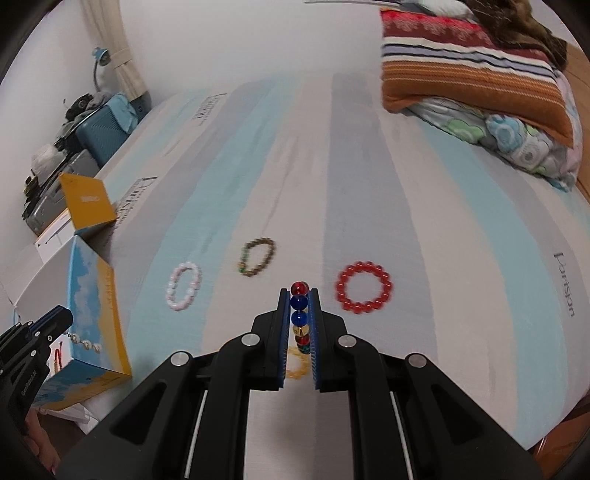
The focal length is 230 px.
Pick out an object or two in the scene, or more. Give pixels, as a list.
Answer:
- multicoloured bead bracelet (299, 314)
- pearls (85, 343)

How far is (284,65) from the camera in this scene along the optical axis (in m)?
0.827

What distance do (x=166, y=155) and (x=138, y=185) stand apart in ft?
0.492

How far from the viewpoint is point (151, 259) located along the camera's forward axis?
34.5 centimetres

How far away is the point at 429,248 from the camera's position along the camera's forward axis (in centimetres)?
30.4

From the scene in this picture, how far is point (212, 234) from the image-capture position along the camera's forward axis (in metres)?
0.365

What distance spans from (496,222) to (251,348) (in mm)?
464

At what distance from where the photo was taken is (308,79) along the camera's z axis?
2.637 ft

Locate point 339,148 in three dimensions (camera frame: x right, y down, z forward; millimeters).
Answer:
(89, -219, 503)

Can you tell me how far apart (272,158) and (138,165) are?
519 mm

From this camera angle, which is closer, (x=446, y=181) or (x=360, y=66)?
(x=446, y=181)

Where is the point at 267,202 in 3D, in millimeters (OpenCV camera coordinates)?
(-61, -69, 402)

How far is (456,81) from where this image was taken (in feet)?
1.304

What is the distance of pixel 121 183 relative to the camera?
0.554 meters

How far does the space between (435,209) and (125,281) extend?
576mm

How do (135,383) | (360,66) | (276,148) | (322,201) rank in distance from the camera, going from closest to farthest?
(135,383), (322,201), (276,148), (360,66)

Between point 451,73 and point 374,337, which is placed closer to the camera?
point 374,337

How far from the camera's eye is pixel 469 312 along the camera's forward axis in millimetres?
234
